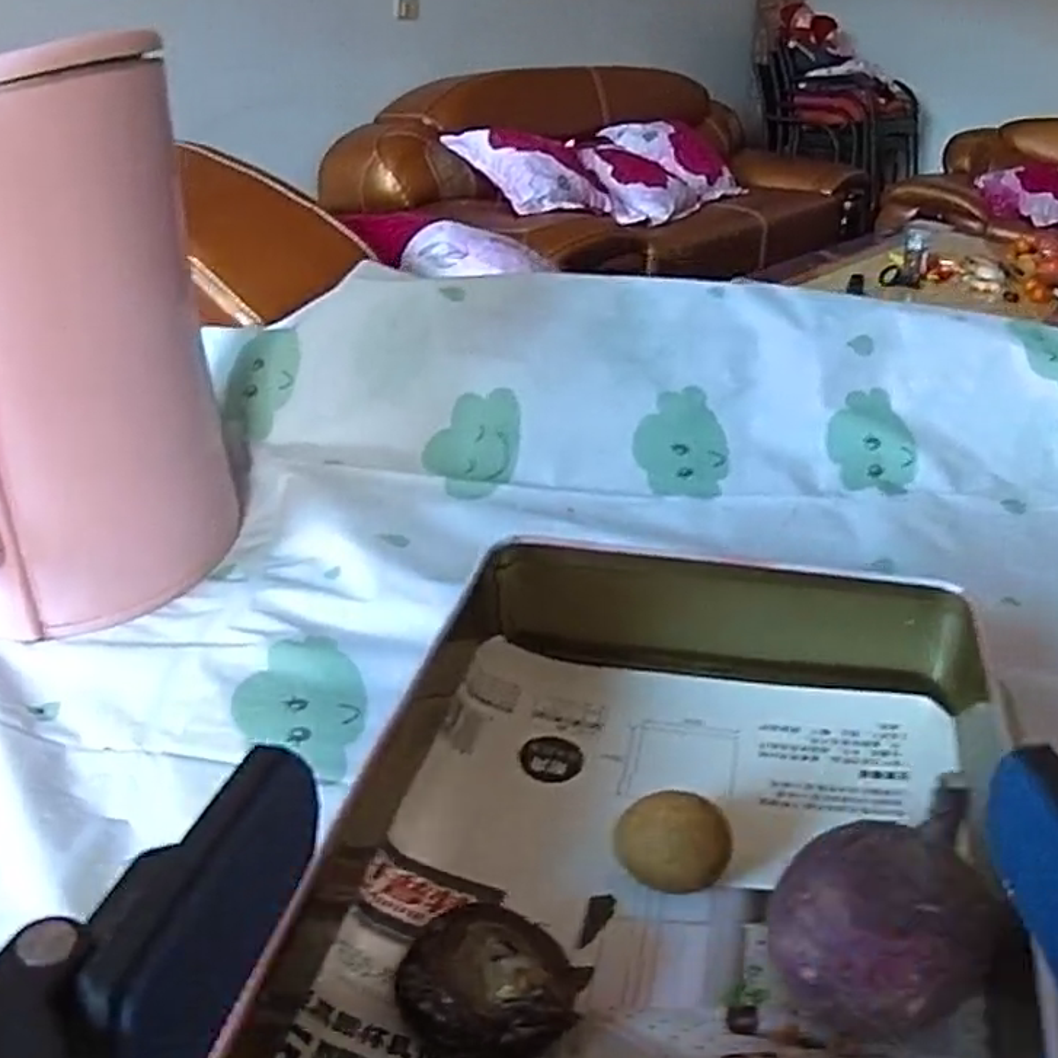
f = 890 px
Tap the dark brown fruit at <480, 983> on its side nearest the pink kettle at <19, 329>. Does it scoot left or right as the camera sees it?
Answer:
Right
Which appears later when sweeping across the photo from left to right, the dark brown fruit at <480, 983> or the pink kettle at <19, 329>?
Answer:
The dark brown fruit
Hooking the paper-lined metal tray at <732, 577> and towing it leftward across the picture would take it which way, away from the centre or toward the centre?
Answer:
Toward the centre
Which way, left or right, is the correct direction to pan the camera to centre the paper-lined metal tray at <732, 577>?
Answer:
Right
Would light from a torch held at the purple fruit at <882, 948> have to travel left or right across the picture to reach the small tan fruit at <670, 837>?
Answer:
Left
